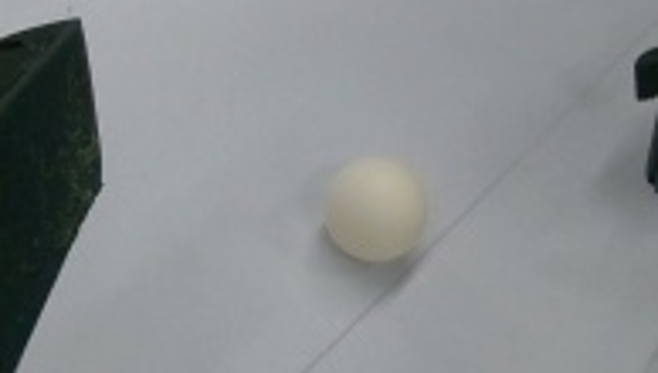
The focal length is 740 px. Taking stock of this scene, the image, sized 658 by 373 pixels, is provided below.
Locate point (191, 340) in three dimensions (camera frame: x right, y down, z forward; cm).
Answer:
(-4.7, 5.3, 25.8)

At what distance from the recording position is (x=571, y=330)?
29.5 cm

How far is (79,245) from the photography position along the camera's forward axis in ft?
0.890

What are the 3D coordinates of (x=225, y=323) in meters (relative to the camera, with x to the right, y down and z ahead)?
(-0.037, 0.048, 0.265)

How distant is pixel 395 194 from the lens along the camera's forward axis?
26.9 centimetres

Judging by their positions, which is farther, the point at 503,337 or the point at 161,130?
the point at 161,130

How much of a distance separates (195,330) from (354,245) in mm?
64

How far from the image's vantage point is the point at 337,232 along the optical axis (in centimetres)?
27.7

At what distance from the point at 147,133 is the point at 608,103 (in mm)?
242

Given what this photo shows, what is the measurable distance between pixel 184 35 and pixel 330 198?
0.130m

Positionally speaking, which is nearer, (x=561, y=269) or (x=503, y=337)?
(x=503, y=337)

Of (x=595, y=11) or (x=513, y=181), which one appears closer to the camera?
(x=513, y=181)

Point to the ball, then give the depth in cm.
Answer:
[374,208], 26.8 cm

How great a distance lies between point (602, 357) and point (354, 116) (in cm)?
14.6

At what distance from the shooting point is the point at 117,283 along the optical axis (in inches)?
10.45

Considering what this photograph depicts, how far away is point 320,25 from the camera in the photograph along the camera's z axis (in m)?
0.382

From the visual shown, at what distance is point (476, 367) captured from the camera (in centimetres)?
27.6

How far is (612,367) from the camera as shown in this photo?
0.289m
